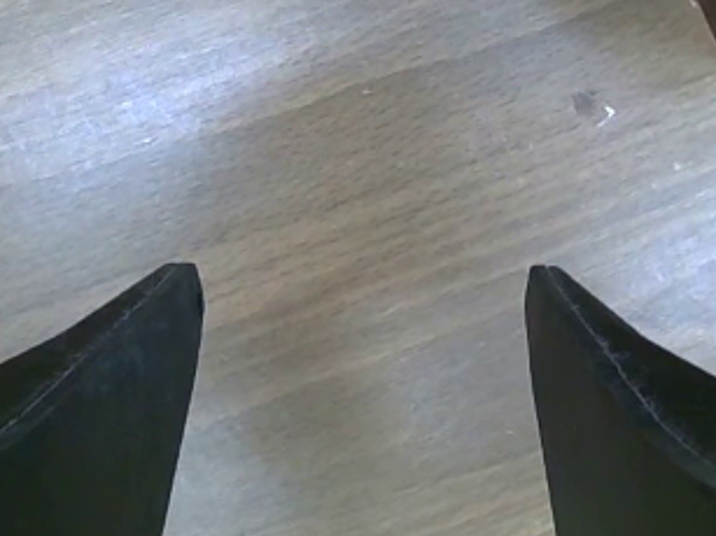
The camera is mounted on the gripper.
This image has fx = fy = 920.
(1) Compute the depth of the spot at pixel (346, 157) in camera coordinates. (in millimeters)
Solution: About 226 millimeters from the camera.
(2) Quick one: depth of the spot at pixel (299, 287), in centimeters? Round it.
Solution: 23 centimeters, roughly.
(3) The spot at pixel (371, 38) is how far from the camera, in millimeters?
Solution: Roughly 221 millimeters.
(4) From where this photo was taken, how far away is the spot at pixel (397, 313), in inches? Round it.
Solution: It's 9 inches away.
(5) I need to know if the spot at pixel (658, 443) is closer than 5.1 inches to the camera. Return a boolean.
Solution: True
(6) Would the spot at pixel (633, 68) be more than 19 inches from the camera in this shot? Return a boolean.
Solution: False
